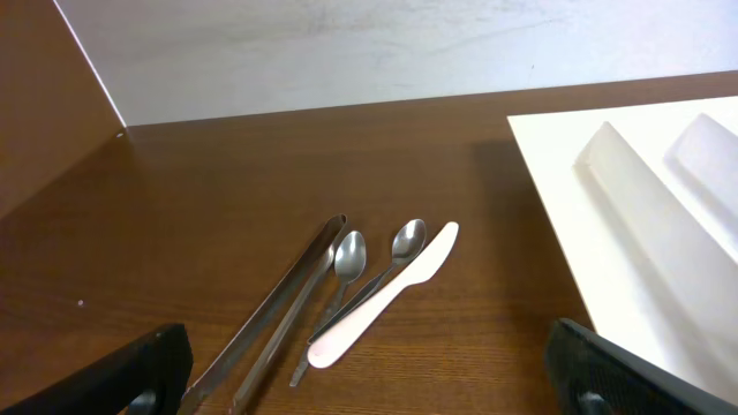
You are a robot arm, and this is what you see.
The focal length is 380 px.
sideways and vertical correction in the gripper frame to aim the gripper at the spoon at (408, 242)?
Right: 0.034 m, down: 0.093 m
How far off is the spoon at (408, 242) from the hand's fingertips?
0.225 m
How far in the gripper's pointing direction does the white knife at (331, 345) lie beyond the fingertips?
0.121 m
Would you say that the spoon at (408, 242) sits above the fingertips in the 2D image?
Yes
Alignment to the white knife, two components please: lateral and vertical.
Left: 0.026 m, down: 0.128 m
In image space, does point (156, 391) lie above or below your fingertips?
Below
